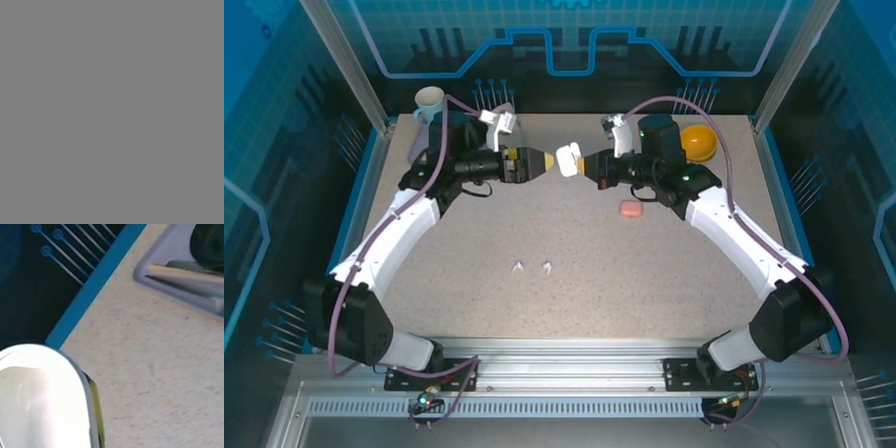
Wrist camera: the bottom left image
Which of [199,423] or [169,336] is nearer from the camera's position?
[199,423]

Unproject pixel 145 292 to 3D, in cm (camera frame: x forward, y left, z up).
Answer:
(64.6, -5.0, 6.4)

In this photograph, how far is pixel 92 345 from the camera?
2.154 feet

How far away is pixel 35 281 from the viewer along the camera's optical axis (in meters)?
0.75

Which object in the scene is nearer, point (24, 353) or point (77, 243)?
point (24, 353)

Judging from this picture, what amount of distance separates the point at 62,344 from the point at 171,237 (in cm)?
25.0

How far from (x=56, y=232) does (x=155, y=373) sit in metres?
0.35

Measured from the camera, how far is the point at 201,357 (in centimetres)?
50.0

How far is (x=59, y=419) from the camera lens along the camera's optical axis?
0.08 metres

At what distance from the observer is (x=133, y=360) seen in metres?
0.57

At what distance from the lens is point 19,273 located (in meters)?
0.73

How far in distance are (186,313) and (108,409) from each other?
0.529ft

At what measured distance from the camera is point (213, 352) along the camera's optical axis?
1.616 feet

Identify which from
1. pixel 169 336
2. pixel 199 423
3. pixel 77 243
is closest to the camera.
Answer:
pixel 199 423

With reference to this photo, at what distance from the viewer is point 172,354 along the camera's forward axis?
533 millimetres

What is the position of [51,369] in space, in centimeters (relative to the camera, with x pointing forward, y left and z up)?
(7.9, 1.1, -0.6)

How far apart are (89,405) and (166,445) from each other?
1.309 feet

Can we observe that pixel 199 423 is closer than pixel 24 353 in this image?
No

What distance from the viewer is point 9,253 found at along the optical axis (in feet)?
2.35

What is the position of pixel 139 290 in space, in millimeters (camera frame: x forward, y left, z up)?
(661, -41, 68)

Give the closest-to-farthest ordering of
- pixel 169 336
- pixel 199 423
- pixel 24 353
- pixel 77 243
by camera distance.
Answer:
1. pixel 24 353
2. pixel 199 423
3. pixel 169 336
4. pixel 77 243

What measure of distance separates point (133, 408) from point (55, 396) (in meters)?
0.45

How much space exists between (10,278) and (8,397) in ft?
2.20
